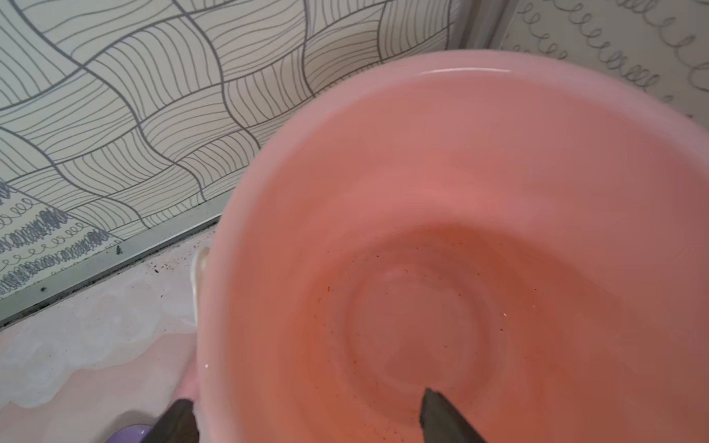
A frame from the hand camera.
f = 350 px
Could you tell me how far apart the pink bucket at (x=243, y=216) and the spot at pixel (x=383, y=81) really are?
Answer: 8.7 cm
Need depth of the spot at pixel (x=29, y=34) from the camera.
Answer: 15.6 cm
closest to cam between the spot at pixel (x=224, y=405) and the spot at pixel (x=78, y=114)?
Answer: the spot at pixel (x=224, y=405)
Tell me the distance from the viewpoint to the pink bucket at (x=243, y=216).
Answer: 14.7 cm
